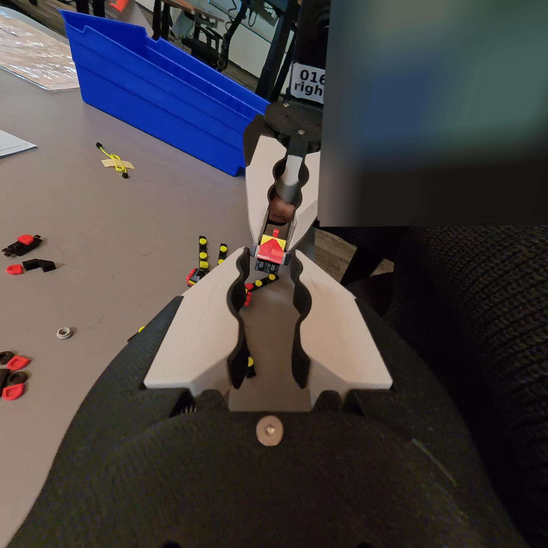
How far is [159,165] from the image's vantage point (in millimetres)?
352

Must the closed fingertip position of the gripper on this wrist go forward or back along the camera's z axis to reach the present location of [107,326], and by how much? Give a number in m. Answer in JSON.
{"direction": "forward", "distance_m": 0.026}

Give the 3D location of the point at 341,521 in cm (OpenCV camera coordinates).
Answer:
(1.1, 4.2, 3.9)

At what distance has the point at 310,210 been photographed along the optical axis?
0.538ft

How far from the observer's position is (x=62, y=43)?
18.92 inches

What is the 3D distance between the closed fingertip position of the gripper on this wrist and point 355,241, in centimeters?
26.1

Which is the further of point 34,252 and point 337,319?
point 34,252

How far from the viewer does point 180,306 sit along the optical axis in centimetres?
9.0

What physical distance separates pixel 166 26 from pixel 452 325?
4.592 metres

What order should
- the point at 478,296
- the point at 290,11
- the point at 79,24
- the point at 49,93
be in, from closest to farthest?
the point at 478,296 < the point at 79,24 < the point at 49,93 < the point at 290,11

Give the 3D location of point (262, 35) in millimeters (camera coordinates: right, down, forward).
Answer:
(-214, -4537, 4369)

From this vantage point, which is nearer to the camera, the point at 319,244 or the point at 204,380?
the point at 204,380

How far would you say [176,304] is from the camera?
0.091m

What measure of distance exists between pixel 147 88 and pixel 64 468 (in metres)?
0.459

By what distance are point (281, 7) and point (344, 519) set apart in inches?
72.40

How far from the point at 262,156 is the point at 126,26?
1.569ft

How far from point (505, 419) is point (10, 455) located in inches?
9.57

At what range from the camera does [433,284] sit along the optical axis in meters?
0.167

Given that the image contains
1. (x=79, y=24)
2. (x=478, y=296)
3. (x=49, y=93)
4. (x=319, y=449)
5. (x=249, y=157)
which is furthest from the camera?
(x=49, y=93)

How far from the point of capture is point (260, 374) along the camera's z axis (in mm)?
208

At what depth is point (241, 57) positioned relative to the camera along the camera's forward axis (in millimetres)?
4635

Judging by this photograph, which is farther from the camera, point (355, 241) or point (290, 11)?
point (290, 11)

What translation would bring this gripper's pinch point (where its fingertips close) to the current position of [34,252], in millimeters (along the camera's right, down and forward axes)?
(-200, -4, 39)

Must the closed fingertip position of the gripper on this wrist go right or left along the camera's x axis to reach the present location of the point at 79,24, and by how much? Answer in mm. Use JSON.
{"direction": "left", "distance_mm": 277}

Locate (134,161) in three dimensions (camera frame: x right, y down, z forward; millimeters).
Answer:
(-201, -163, 332)

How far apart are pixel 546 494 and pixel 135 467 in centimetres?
15.2

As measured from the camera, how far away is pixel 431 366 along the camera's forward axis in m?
0.177
